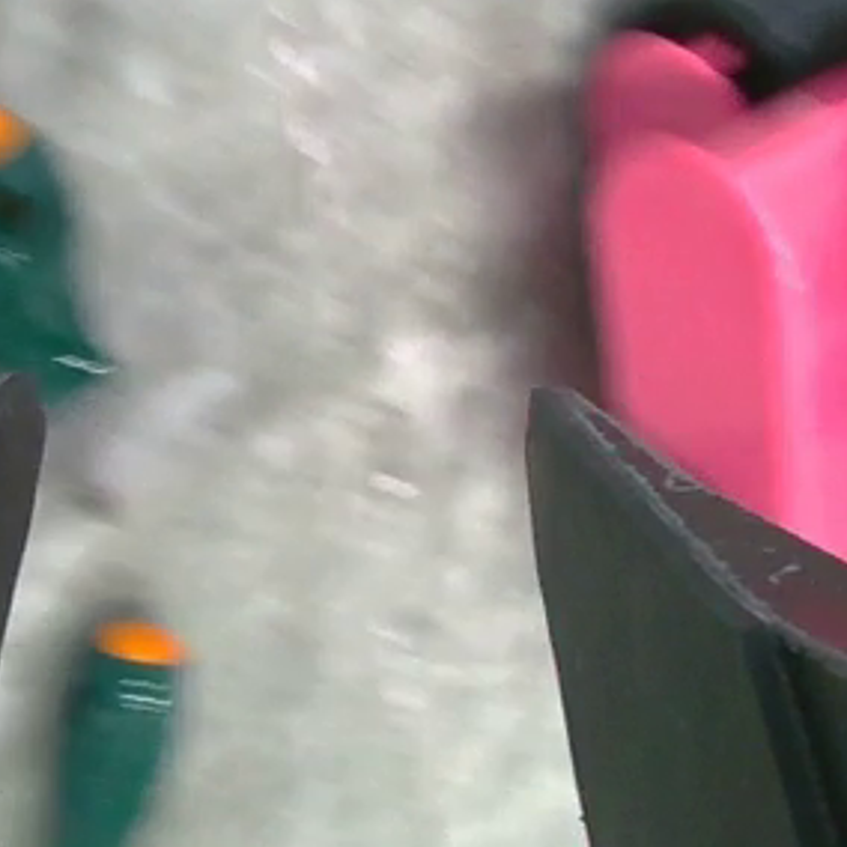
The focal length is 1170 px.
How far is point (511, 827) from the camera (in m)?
0.39
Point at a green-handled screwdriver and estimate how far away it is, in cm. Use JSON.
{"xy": [126, 684], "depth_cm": 25.4}
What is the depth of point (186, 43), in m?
0.25
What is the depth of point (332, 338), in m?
0.30
